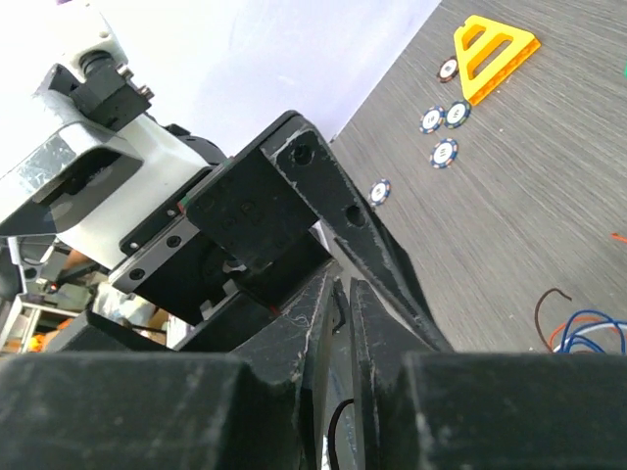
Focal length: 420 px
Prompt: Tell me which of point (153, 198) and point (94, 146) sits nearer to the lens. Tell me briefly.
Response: Should be point (94, 146).

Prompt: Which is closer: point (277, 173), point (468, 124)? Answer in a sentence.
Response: That's point (277, 173).

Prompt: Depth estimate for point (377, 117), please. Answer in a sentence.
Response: It's about 667 mm away.

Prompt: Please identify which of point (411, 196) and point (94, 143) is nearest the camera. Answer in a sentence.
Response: Point (94, 143) sits closer.

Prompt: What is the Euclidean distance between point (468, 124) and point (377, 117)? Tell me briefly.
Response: Around 197 mm, point to point.

